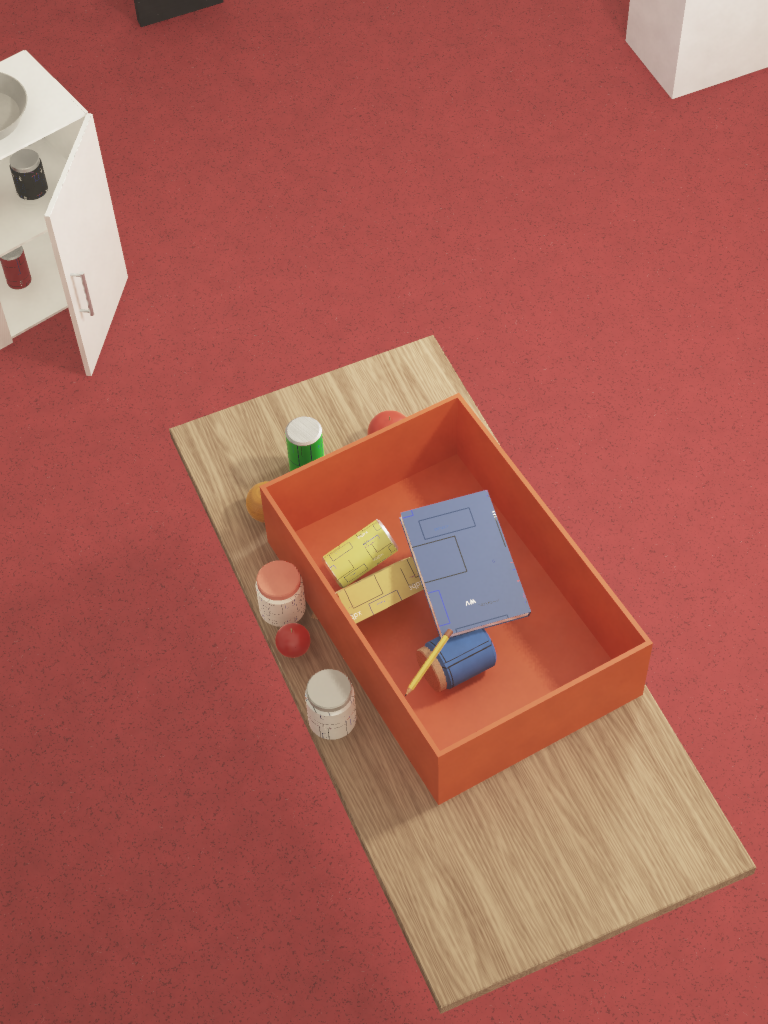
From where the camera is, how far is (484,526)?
2929 mm

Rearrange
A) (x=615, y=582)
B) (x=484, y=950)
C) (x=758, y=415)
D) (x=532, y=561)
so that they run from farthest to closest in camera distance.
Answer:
(x=758, y=415)
(x=615, y=582)
(x=532, y=561)
(x=484, y=950)

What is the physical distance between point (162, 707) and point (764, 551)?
145.4 cm

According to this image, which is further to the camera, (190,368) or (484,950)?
(190,368)

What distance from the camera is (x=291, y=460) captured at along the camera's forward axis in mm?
3133

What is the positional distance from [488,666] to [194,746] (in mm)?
1142

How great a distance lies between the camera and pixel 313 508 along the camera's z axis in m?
3.087

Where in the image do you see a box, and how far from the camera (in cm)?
(381, 589), 293.0 cm

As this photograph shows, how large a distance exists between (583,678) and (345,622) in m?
0.399

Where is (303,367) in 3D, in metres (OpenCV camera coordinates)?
(-0.207, -0.372, 4.447)

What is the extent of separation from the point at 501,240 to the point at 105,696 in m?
1.683

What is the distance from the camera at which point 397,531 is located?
310.5 cm

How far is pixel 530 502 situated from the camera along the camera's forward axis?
2964 mm

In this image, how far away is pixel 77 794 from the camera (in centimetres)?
377.2

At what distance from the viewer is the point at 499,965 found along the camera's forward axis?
2643 mm

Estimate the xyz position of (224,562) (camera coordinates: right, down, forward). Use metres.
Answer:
(-0.380, 0.120, 4.109)

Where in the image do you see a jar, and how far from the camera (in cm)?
[280,593], 292.3 cm

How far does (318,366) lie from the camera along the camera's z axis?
14.592ft

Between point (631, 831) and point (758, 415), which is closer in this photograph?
point (631, 831)
